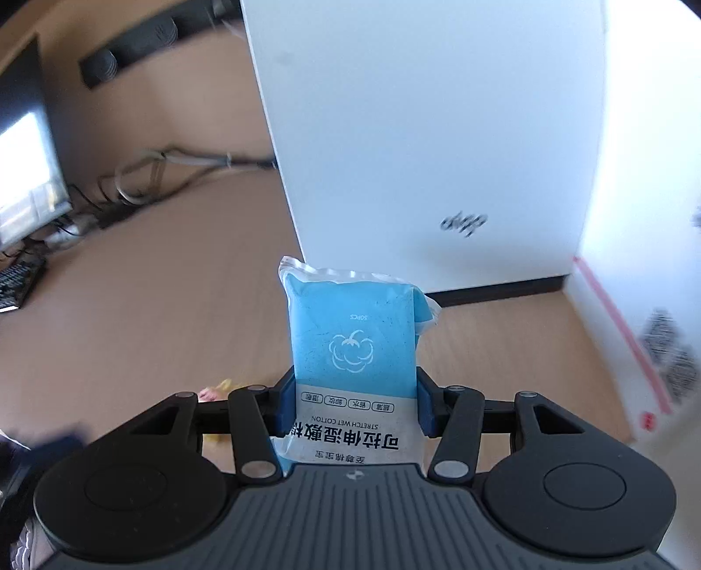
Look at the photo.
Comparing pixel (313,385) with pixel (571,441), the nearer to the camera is pixel (571,441).
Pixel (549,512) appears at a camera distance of 38 millimetres.
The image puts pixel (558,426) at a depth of 67 millimetres.
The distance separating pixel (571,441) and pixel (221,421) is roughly 88 millimetres.
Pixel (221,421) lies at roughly 81 millimetres from the camera.
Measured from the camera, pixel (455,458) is 58 millimetres away.
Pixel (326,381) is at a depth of 111 millimetres.
